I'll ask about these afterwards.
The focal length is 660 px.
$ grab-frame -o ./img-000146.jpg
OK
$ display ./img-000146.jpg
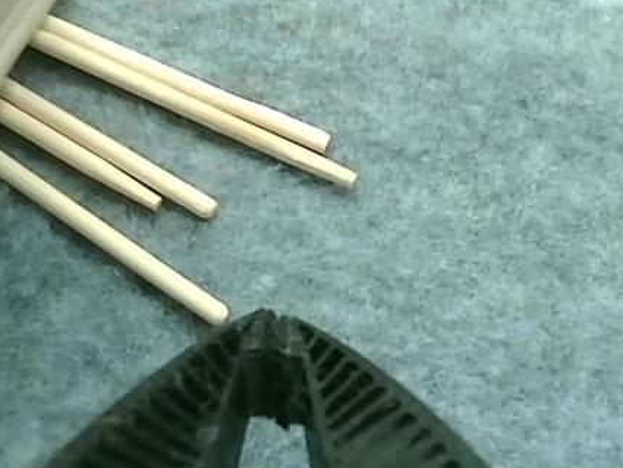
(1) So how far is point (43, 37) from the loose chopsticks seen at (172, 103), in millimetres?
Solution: 39 millimeters.
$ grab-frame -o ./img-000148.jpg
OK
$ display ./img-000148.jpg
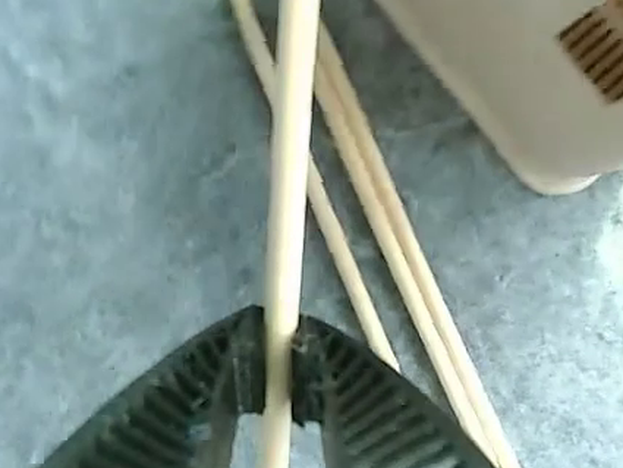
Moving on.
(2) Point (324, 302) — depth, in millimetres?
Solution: 205 millimeters.
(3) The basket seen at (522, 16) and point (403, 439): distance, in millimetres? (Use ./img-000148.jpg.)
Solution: 115 millimeters.
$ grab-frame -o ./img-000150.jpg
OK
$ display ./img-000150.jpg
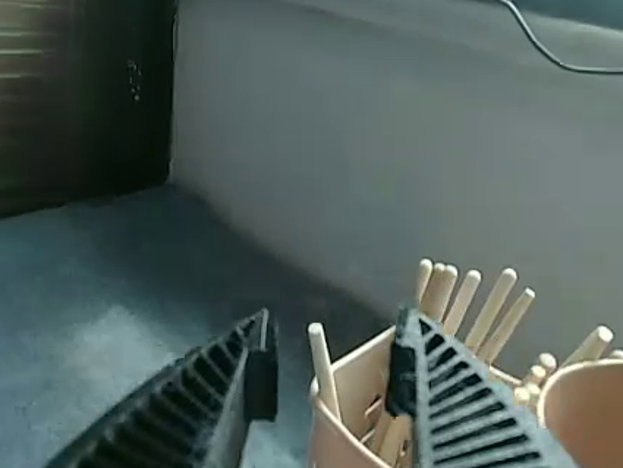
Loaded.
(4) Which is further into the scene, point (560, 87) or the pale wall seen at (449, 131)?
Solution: The pale wall seen at (449, 131).
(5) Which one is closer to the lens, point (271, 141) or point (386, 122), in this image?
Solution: Point (386, 122).
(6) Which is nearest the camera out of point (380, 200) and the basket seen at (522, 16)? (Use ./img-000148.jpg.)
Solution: The basket seen at (522, 16).
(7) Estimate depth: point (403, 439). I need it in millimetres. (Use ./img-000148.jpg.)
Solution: 95 millimeters.
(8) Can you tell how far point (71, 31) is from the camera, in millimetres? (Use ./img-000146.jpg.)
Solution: 179 millimeters.
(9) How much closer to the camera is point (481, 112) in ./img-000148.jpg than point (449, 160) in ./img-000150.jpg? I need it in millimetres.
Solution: 275 millimeters.
